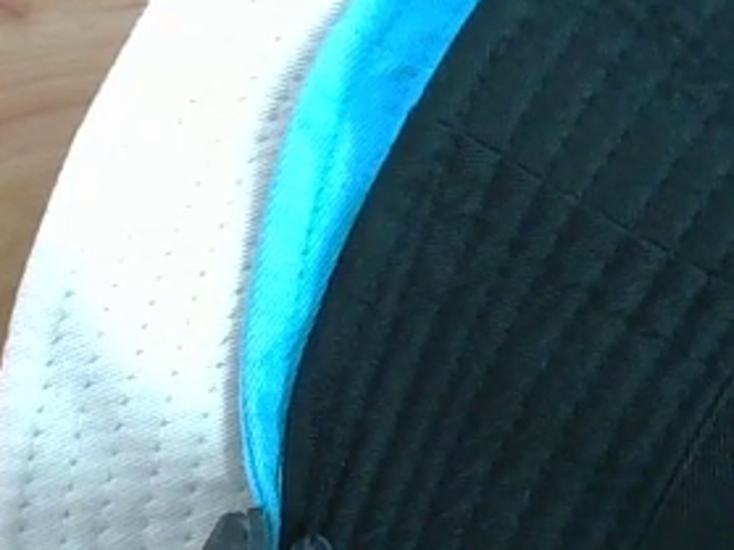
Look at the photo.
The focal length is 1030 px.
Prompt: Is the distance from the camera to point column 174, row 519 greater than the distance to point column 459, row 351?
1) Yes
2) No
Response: 2

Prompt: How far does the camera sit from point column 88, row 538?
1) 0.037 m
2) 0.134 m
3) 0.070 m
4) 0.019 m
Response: 2

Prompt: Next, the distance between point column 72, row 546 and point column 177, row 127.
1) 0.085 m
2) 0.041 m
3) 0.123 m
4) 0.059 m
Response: 4

